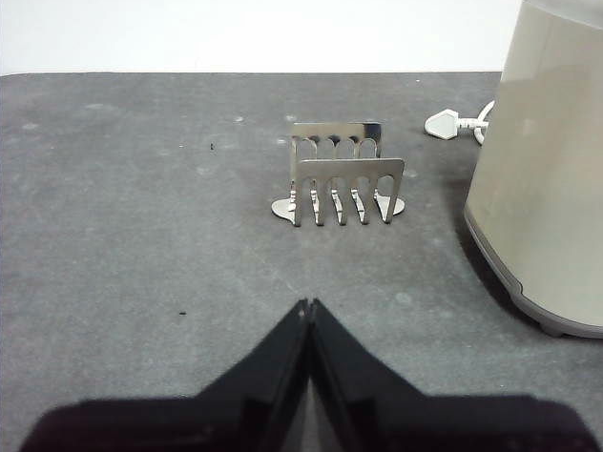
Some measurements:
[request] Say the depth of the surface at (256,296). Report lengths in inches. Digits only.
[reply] 11.2
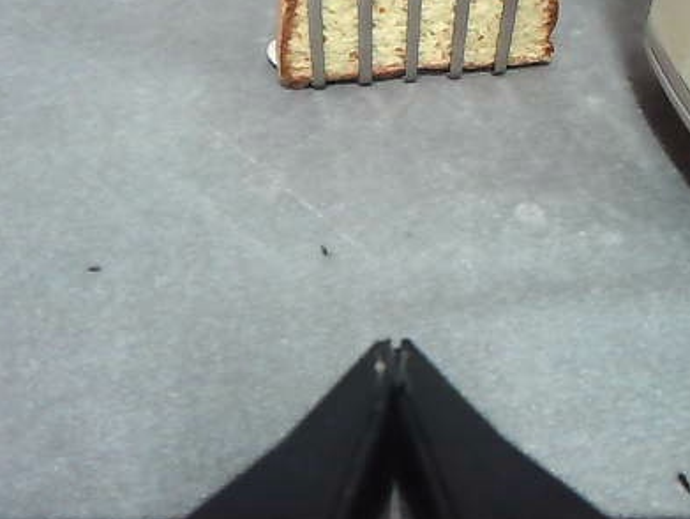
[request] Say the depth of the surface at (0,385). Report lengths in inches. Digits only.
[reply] 8.9
